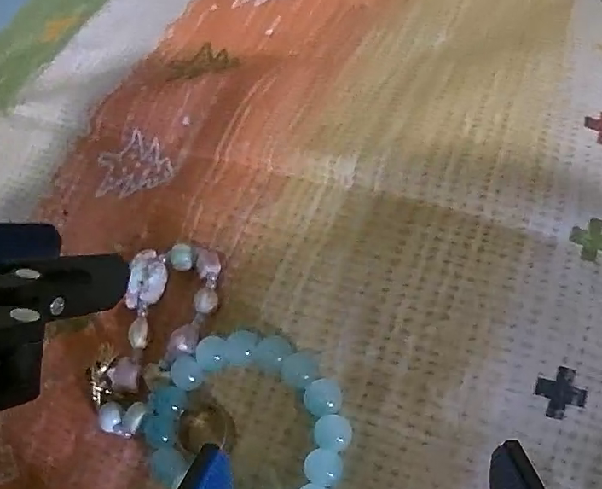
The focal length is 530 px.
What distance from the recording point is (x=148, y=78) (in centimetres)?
25.5

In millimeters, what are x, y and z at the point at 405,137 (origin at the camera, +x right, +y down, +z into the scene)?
(40, -43, 201)

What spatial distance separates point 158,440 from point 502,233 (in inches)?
5.38

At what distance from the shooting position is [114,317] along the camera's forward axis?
0.191 m

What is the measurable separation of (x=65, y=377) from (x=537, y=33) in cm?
25.7

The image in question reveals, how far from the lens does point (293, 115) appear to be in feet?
0.724

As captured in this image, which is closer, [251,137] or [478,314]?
[478,314]

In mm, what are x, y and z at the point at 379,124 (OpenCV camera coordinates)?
(31, -49, 208)

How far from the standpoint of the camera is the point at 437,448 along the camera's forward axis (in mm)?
141

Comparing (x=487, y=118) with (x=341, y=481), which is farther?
(x=487, y=118)

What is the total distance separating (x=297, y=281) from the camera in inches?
7.10

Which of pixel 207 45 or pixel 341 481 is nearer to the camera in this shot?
pixel 341 481

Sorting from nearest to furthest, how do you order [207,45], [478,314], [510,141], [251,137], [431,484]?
[431,484], [478,314], [510,141], [251,137], [207,45]

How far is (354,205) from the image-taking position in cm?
19.0

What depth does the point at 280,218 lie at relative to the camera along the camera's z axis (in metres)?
0.195

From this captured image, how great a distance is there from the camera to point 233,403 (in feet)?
0.537

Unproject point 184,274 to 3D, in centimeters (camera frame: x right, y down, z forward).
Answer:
(-4.4, 1.0, 19.3)

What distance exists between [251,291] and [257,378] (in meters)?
0.032

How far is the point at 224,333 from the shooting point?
0.177 metres

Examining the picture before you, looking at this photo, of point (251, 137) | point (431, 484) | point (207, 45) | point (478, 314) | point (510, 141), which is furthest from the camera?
point (207, 45)

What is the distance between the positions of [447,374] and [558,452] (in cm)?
4.3

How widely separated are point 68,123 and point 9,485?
175 mm

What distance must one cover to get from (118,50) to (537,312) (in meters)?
0.256
